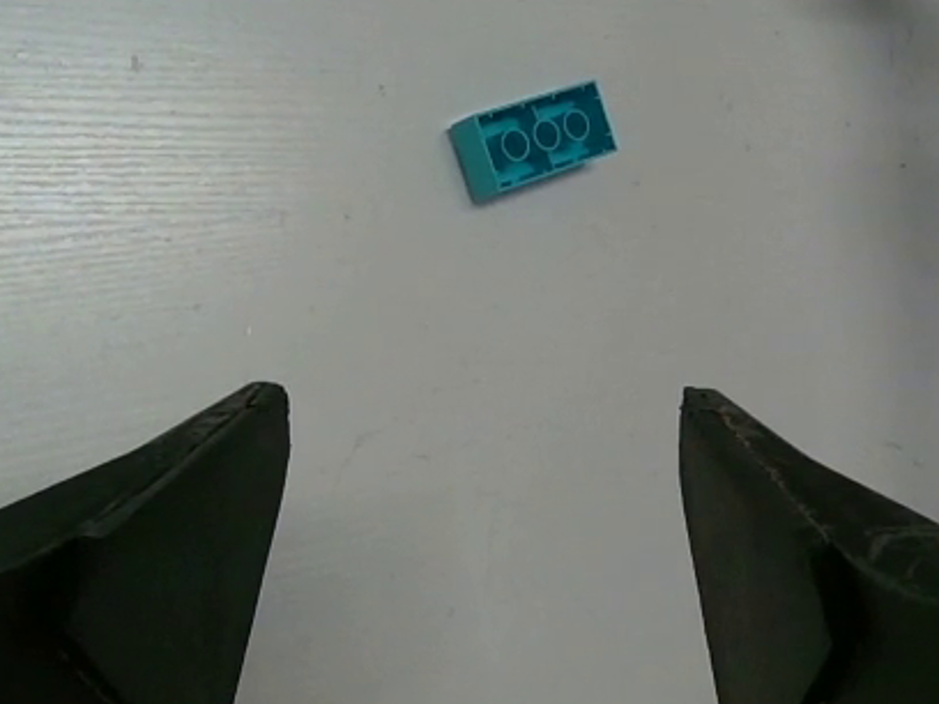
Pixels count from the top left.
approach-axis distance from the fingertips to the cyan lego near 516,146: 0.199m
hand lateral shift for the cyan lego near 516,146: 0.006m to the right
